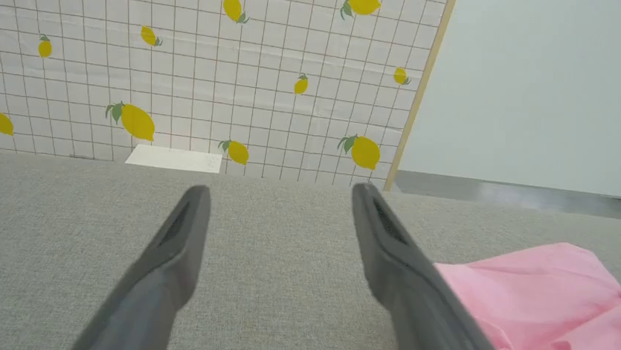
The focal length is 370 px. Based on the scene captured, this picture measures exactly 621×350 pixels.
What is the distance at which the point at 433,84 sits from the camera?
3.589ft

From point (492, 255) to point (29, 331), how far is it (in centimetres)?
39.6

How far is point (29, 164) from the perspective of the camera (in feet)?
1.201

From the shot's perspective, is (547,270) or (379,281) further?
(547,270)

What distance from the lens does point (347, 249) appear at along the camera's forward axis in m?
0.336

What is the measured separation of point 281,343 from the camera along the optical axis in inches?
9.21

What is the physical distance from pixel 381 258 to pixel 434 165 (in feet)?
3.993

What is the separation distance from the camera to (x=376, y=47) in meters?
0.852

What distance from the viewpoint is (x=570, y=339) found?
0.221 metres

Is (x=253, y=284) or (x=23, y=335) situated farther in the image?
(x=253, y=284)

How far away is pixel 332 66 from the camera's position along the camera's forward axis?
2.816ft

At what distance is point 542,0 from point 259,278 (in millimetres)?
1142

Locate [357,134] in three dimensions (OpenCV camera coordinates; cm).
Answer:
(11.8, -10.7, 95.1)

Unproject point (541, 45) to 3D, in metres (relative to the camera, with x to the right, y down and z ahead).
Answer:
(0.652, -0.371, 1.087)

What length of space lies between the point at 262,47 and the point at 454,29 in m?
0.557

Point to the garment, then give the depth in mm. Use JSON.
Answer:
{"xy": [571, 333], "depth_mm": 225}

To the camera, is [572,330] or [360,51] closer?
[572,330]

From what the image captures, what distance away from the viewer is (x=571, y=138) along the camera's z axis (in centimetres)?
126.1
